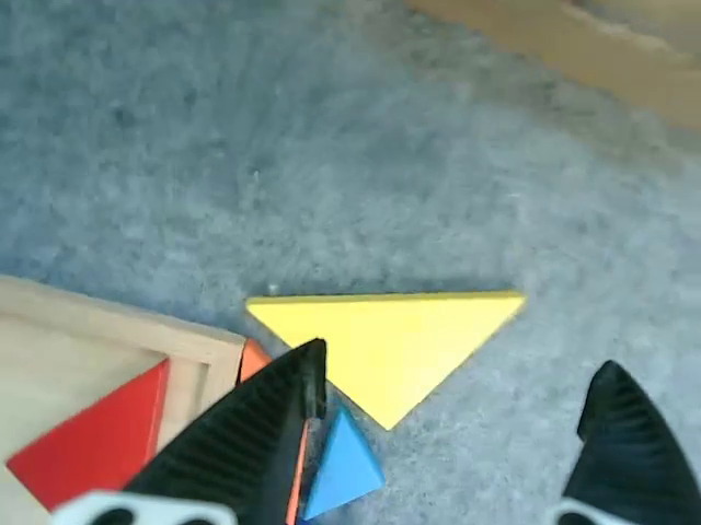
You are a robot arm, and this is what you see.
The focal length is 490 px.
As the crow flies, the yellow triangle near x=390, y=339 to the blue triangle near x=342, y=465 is 52 mm.
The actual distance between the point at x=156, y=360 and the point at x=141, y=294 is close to 24 mm.
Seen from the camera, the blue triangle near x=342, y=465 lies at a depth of 183 mm.
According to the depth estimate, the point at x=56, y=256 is 170 mm from the camera.
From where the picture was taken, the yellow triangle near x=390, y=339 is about 172 mm away.
